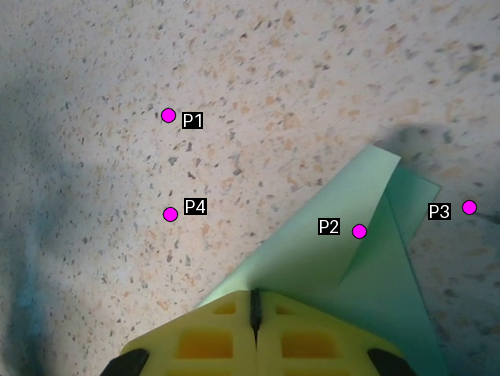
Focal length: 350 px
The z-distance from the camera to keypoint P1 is 13.1 centimetres.
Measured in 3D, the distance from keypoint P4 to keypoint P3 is 9.3 centimetres.
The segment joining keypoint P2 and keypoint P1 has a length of 8.4 centimetres.
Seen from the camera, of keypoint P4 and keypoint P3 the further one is keypoint P4.
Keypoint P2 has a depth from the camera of 7.9 centimetres.
